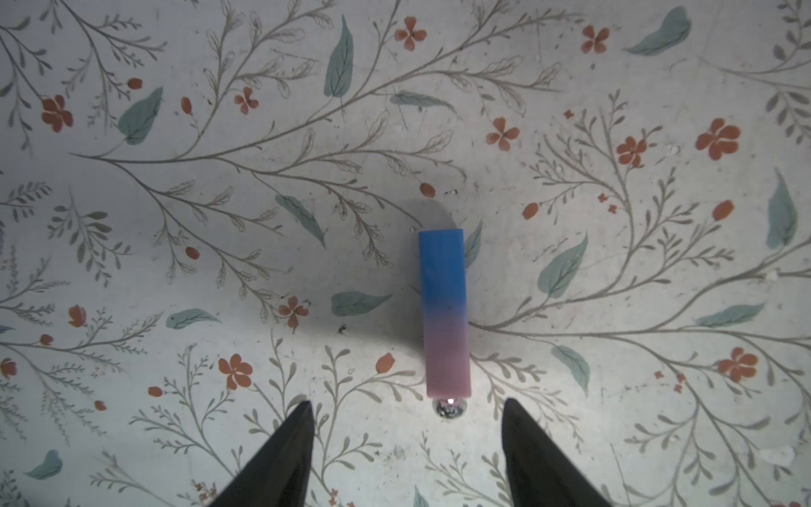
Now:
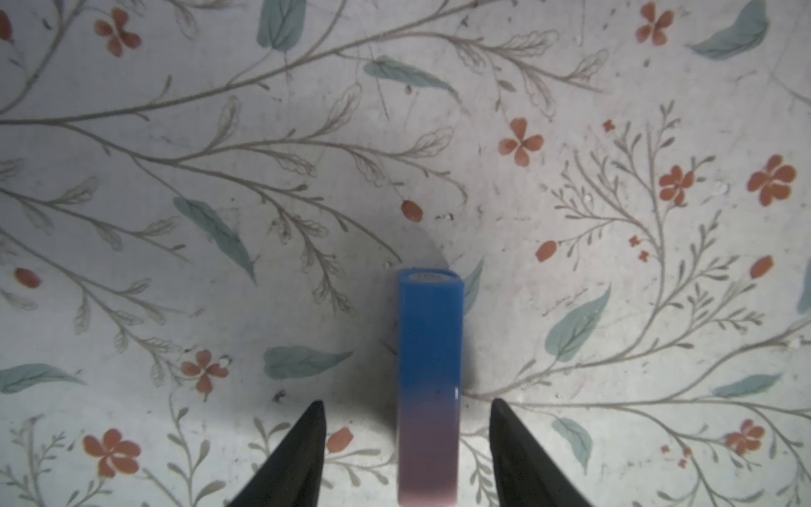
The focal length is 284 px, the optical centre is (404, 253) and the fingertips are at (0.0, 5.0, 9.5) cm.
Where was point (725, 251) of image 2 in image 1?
[686, 199]
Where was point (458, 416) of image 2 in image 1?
[464, 324]
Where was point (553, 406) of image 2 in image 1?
[551, 336]
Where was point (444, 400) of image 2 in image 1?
[454, 314]
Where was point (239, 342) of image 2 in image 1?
[315, 290]
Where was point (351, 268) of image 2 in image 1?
[387, 234]
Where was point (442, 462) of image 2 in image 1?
[457, 367]
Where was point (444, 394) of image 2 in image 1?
[455, 310]
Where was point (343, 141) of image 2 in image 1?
[378, 148]
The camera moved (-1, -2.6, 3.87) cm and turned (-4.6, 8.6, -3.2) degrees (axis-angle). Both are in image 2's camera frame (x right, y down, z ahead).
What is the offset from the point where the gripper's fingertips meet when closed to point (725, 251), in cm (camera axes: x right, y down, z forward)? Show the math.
In image 1: (686, 199)
Lens distortion: small
With the camera's turn undone = (686, 199) rotated by (4.6, -8.6, 3.2) degrees = (618, 196)
Shift in x = 618 − 725 = -107 px
Pixels from centre = 618 − 404 = 214 px
Depth = (focal length × move right − pixels from centre × move ahead) ÷ shift = (284 × (-1) − 214 × 3.87) ÷ (-107) = (-284 − 828.18) ÷ (-107) = -1112.18 ÷ (-107) = 10.4 cm
Right of the camera = (x − centre x) × depth ÷ focal length = (725 − 404) × 10.4 ÷ 284 = 11.8 cm
Down from the camera = (y − centre y) × depth ÷ focal length = (251 − 253) × 10.4 ÷ 284 = -0.1 cm
From the fingertips = (right, down, depth) − fingertips = (11.8, -0.1, 10.4) − (0.0, 5.0, 9.5) = (11.8, -5.1, 0.9) cm
Is that point where the fingertips would close? no
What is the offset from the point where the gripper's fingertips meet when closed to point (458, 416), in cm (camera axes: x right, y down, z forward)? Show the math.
In image 1: (464, 324)
Lens distortion: small
With the camera's turn undone = (464, 324) rotated by (4.6, -8.6, 3.2) degrees = (417, 301)
Shift in y = 301 − 416 = -115 px
Pixels from centre = 301 − 253 = 48 px
Depth = (focal length × move down − pixels from centre × move ahead) ÷ shift = (284 × (-2.6) − 48 × 3.87) ÷ (-115) = (-738.4 − 185.76) ÷ (-115) = -924.16 ÷ (-115) = 8.0 cm
Right of the camera ≈ 1.5 cm
Down from the camera ≈ 4.3 cm
From the fingertips = (right, down, depth) − fingertips = (1.5, 4.3, 8.0) − (0.0, 5.0, 9.5) = (1.5, -0.7, -1.5) cm
Is that point where the fingertips would close? maybe
